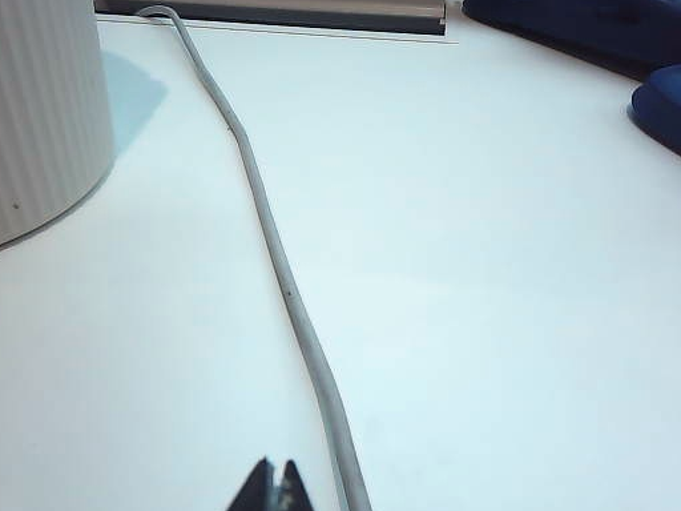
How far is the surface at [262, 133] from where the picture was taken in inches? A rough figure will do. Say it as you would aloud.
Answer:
sixteen inches
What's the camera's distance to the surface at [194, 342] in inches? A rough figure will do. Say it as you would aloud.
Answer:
ten inches
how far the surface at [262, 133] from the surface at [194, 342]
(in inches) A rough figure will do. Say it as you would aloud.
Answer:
eight inches
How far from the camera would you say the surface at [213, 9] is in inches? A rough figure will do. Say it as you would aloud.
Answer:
twenty-four inches
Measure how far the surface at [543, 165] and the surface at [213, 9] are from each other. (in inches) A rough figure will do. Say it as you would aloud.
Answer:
sixteen inches
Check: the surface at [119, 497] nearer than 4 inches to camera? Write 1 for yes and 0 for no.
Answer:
0
